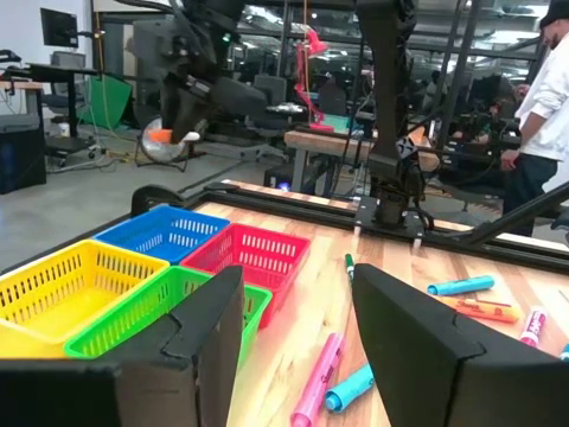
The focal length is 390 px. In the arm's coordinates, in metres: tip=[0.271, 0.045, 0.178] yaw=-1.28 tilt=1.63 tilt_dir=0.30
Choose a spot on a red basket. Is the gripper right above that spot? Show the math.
Red basket: pixel (268, 250)
Going straight down, the gripper lands: below the picture
Offset right in the picture ≈ 0.000 m
Offset up in the picture ≈ 0.390 m
Picture right, in the arm's axes = (cos(yaw), sin(yaw)) = (cos(-1.28), sin(-1.28)) = (0.287, -0.958)
Picture up, in the arm's axes = (-sin(yaw), cos(yaw)) = (0.958, 0.287)
Move = offset right × picture right + offset up × picture up = 0.000 × (0.287, -0.958) + 0.390 × (0.958, 0.287) = (0.374, 0.112) m
Goal = tip + move = (0.271, 0.045) + (0.374, 0.112) = (0.645, 0.157) m
Distance to move = √(0.374² + 0.112²) = 0.390 m
Lined up (within 0.02 m)? 0.390 ≥ 0.02, so no
